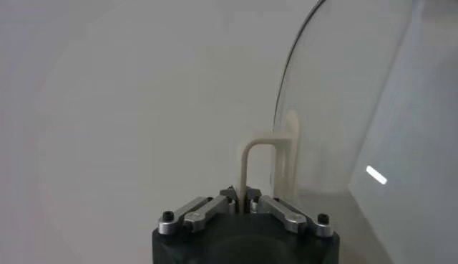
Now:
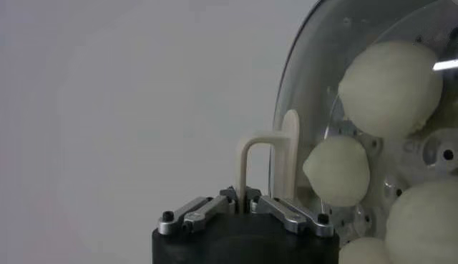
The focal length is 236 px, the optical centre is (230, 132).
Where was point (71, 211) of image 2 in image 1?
[108, 25]
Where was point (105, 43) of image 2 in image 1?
out of view
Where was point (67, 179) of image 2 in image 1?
out of view
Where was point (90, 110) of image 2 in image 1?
out of view
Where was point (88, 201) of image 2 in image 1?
[125, 13]
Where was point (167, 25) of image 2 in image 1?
out of view
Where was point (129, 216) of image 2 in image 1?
[170, 33]
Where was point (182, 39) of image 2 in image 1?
out of view
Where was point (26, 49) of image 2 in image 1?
out of view
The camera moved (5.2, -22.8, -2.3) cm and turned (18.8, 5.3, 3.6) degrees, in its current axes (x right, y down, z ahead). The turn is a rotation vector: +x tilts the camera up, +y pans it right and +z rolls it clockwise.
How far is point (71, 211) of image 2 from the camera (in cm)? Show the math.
In image 1: (108, 25)
Lens distortion: small
Corrected for the turn = (108, 25) rotated by (-18.8, -5.3, -3.6) degrees = (87, 114)
Disparity in y = 114 − 211 = -97 px
Pixels from centre = 114 − 132 = -18 px
Depth = (focal length × move down − pixels from centre × move ahead) ÷ disparity = (236 × (-22.8) − (-18) × (-2.3)) ÷ (-97) = (-5380.8 − 41.4) ÷ (-97) = -5422.2 ÷ (-97) = 55.9 cm
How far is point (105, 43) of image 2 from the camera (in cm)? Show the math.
In image 1: out of view, so can't triangulate
Estimated depth ≈ 49.8 cm
